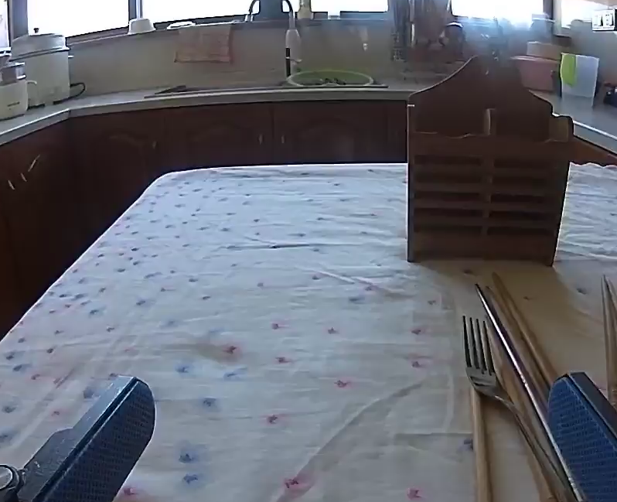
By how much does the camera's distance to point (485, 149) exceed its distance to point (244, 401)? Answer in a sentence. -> It's 11.5 centimeters farther away.
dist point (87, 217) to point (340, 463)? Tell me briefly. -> 162.4 centimeters
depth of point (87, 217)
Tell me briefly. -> 160.4 centimeters from the camera.
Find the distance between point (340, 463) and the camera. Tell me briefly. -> Depth: 21.8 centimeters.
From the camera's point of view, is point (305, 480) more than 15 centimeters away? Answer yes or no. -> yes
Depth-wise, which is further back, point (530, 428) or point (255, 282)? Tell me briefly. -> Point (255, 282).
